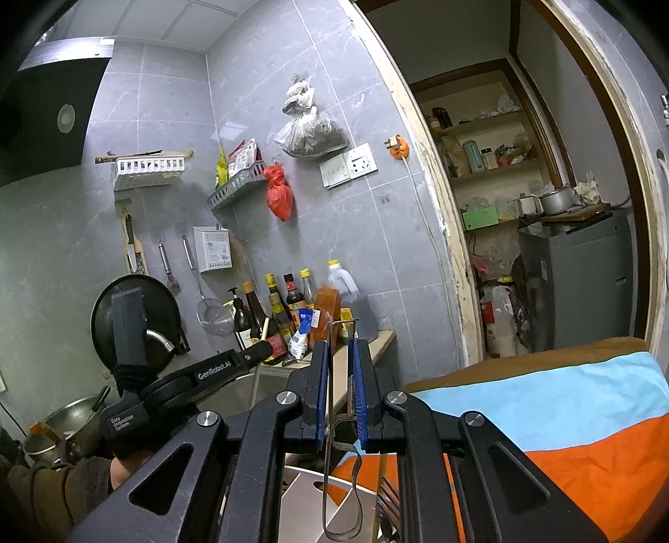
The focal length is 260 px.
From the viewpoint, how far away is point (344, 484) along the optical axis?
0.16 meters

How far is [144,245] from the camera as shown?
0.66 meters

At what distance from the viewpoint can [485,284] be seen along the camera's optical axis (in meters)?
1.53

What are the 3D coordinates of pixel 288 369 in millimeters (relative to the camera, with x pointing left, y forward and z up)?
(137, 695, -251)

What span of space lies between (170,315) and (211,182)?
564 millimetres

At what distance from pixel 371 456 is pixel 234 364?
26.2 cm

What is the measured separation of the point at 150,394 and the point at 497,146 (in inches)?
85.43

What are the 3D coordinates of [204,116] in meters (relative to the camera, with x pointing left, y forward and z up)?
(0.605, 0.883, 0.759)

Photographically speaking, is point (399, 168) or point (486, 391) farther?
point (399, 168)

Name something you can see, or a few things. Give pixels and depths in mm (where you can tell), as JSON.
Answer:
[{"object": "metal wire peeler", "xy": [335, 418]}, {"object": "pale tray", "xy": [301, 493], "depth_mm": 177}]

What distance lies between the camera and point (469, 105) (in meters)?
1.44

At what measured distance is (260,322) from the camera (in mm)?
765

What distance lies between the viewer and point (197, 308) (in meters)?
0.79

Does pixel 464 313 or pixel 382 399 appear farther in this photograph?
pixel 464 313

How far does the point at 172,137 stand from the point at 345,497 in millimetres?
1169

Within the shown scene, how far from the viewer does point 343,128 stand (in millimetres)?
665

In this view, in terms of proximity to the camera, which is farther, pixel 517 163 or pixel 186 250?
pixel 517 163

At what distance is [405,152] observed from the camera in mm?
597
